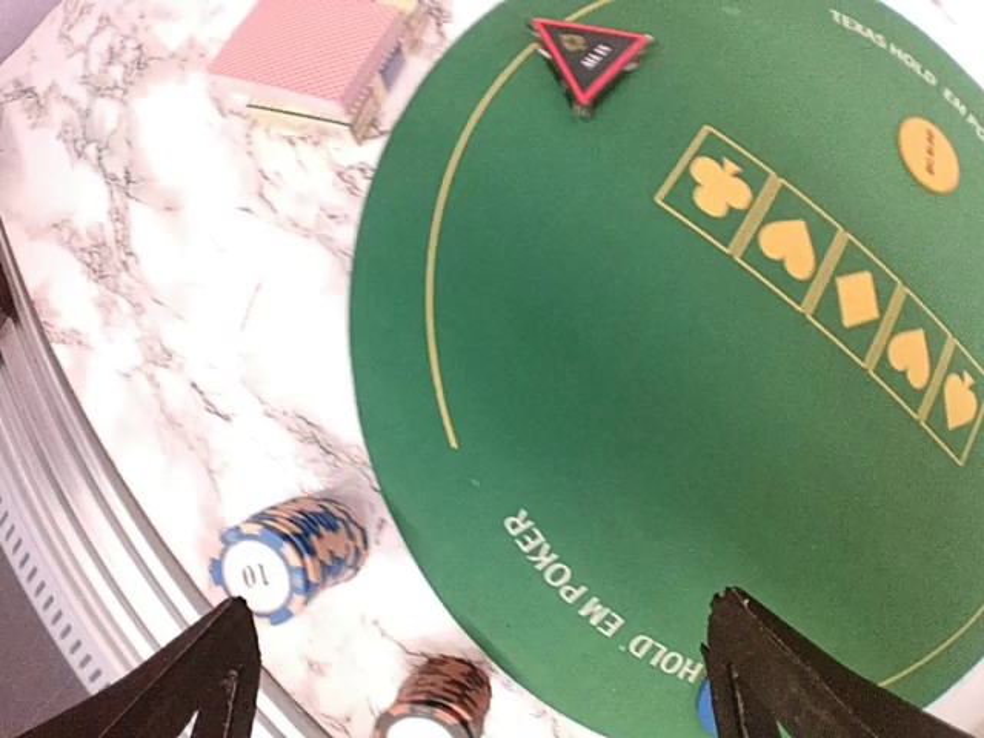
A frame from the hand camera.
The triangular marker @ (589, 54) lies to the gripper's right.
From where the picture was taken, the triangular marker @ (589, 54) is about 230 mm away.
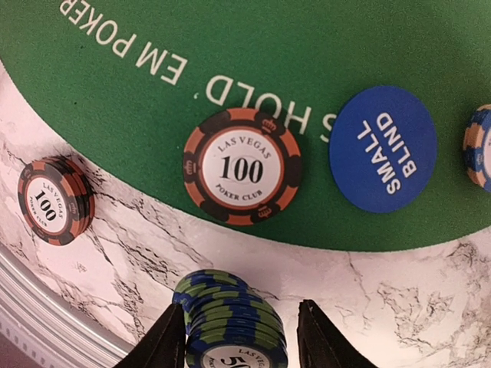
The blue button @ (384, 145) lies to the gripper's right.
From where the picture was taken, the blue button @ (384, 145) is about 87 mm away.
